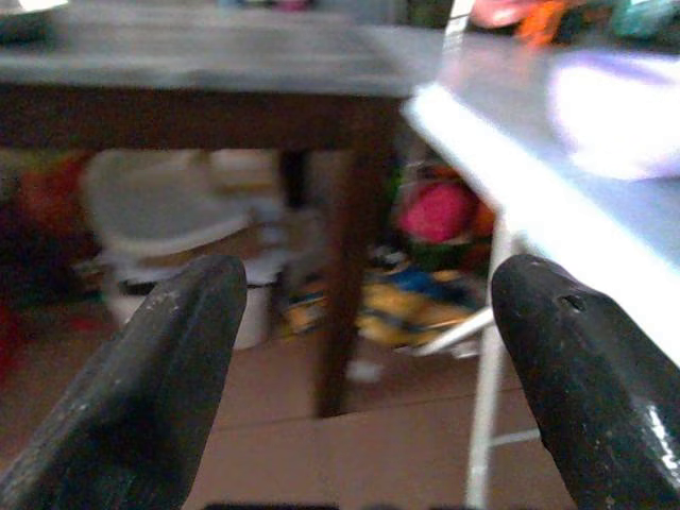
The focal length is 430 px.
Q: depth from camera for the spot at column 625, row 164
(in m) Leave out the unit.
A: 0.289
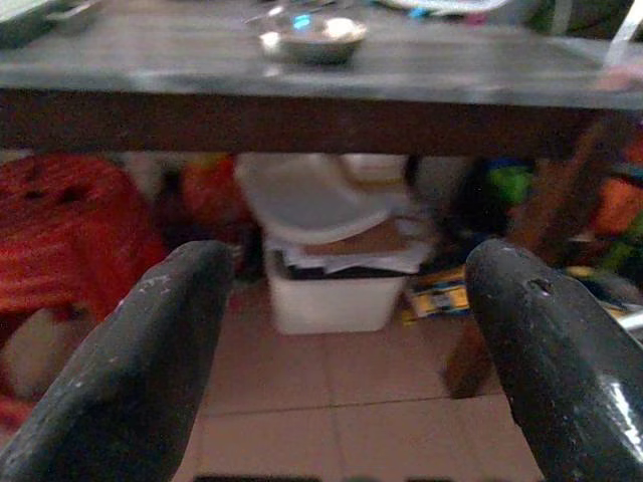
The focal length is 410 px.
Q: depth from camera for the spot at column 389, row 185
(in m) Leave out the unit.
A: 1.026
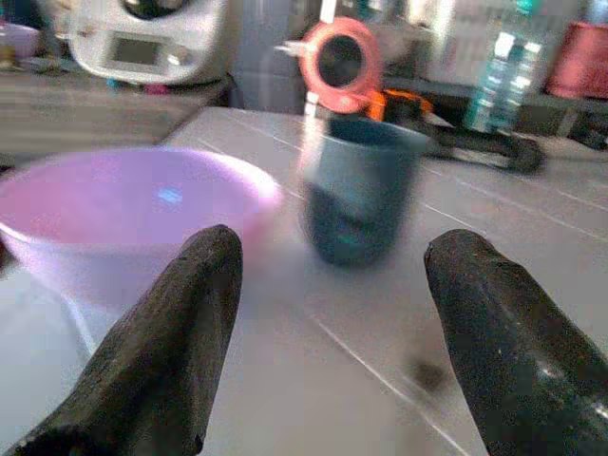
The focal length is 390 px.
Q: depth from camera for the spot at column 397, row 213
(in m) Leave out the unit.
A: 0.241
